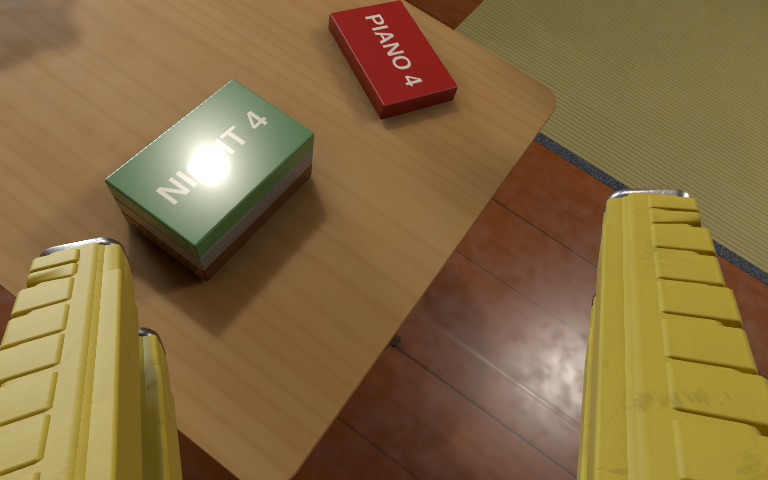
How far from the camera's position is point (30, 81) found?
38.8 cm

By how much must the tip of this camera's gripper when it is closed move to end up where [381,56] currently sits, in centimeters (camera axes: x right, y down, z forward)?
(0.2, -16.3, 28.8)

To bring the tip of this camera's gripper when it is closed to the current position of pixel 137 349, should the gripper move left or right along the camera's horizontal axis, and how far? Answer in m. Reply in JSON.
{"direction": "left", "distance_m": 0.049}

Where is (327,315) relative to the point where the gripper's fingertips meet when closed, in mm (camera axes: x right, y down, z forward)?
(-33, 38, 195)

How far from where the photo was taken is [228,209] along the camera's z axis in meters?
0.308

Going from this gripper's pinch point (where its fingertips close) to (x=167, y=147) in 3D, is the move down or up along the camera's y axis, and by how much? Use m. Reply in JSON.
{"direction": "up", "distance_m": 0.068}

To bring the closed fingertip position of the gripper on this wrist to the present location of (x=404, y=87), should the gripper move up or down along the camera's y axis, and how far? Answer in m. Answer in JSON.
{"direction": "up", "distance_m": 0.134}

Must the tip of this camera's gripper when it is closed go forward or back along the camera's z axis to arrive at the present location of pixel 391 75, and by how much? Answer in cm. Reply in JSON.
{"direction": "forward", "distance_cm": 28.0}

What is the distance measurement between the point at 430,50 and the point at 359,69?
0.217ft

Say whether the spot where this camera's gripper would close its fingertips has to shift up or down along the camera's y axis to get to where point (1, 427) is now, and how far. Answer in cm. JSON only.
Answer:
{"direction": "down", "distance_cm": 1.8}

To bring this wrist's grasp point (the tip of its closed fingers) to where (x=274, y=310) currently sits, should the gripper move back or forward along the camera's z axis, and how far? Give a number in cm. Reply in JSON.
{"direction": "forward", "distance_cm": 19.1}

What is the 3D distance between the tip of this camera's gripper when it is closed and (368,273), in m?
0.214

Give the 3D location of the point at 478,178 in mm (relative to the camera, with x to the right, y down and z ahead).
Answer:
(74, -48, 414)

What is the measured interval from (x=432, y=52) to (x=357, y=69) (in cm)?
6.7

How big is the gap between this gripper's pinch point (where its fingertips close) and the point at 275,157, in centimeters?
20.5

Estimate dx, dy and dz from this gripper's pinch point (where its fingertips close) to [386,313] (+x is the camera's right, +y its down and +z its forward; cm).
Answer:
(0.6, 3.8, 20.2)

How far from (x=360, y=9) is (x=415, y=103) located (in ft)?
0.347

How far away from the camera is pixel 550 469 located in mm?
1003

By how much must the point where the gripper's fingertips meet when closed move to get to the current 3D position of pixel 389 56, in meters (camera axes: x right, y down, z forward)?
(0.009, -0.164, 0.290)

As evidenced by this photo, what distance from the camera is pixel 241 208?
316mm
